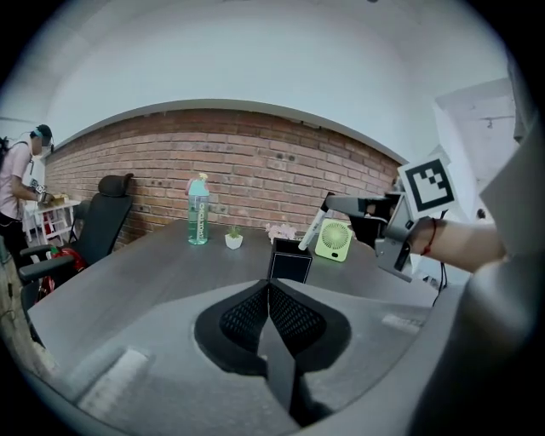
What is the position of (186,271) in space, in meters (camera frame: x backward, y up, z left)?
(-0.308, -0.155, 0.241)

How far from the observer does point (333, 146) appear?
73.3 cm

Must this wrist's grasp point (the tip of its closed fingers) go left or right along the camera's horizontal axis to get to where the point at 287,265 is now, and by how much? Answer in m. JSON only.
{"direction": "right", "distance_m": 0.025}

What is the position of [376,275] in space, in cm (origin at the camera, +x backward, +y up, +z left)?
(-40.2, -23.6, -41.6)

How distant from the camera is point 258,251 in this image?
500 millimetres

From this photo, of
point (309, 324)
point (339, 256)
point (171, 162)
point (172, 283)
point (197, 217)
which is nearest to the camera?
point (309, 324)

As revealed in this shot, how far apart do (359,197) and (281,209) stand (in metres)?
0.62

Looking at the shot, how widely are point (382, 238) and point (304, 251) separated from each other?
0.584 feet

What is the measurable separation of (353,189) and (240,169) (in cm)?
77.3

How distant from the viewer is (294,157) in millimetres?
726

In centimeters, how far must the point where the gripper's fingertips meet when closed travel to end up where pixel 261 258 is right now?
36.2

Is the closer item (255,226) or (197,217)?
(197,217)

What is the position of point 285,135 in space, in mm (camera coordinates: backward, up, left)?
(-691, 482, -79)

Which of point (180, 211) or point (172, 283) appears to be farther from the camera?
point (180, 211)

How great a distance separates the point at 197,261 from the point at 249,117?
785mm

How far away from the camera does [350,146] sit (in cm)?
74.5

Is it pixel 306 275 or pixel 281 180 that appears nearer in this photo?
pixel 306 275

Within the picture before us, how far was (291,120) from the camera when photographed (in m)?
0.67

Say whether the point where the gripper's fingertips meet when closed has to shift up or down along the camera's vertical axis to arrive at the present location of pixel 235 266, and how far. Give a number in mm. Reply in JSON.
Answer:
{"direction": "down", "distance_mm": 104}

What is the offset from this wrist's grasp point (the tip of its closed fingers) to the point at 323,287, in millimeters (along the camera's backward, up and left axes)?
(-225, -155, -141)

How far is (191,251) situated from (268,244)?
323mm

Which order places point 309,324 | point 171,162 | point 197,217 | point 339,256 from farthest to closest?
point 171,162
point 339,256
point 197,217
point 309,324

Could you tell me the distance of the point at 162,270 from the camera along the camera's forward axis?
0.914ft

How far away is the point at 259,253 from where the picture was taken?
1.604 feet

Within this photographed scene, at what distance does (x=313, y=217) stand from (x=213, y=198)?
642mm

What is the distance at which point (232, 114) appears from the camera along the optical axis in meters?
0.63

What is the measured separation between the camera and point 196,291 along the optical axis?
0.824ft
